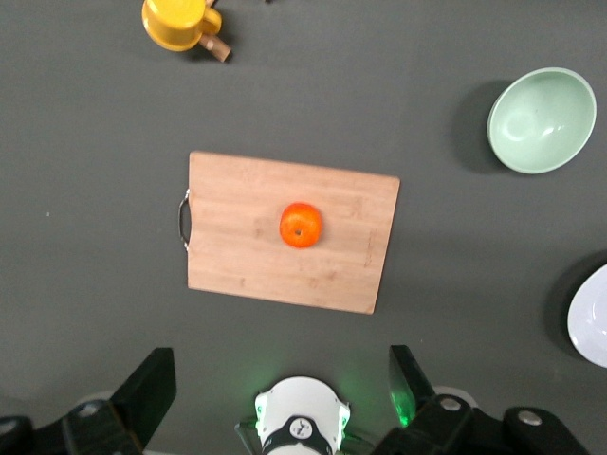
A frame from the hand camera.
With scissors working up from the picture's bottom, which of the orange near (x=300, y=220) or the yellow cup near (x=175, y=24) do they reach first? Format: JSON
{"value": "the orange"}
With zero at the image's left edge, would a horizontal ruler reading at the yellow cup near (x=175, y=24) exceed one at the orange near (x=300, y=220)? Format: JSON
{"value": "no"}
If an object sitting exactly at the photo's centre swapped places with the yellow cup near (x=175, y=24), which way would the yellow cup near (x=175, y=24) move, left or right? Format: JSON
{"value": "right"}
